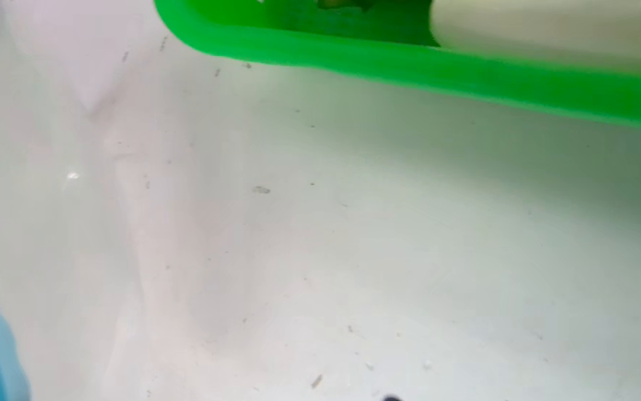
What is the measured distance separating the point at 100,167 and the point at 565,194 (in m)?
0.302

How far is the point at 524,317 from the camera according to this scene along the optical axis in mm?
262

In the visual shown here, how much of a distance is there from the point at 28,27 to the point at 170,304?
0.326 metres

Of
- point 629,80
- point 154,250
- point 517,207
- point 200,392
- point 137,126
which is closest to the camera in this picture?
point 629,80

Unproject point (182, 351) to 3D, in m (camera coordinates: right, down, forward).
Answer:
(-0.089, 0.089, 0.310)

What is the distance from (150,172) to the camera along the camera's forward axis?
34.7 cm

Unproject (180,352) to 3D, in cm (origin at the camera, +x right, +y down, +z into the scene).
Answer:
(-9.0, 9.0, 31.1)

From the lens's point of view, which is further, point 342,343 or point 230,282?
point 230,282

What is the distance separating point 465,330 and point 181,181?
19.0 cm

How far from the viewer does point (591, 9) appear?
7.71 inches

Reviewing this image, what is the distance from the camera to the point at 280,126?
0.321 meters

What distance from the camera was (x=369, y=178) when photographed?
297 mm

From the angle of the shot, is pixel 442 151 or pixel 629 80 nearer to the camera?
pixel 629 80

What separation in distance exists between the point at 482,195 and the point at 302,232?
0.096 metres

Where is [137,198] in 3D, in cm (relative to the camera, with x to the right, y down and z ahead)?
(-13.5, -0.1, 34.6)

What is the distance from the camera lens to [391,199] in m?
0.291

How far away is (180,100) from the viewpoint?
1.155ft

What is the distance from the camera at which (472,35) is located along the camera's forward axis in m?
0.220

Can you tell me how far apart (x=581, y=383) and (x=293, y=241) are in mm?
142

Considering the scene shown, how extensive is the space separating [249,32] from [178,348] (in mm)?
192

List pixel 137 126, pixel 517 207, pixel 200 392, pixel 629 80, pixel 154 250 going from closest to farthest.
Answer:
pixel 629 80
pixel 517 207
pixel 200 392
pixel 154 250
pixel 137 126

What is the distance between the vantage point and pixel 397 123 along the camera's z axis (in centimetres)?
29.8
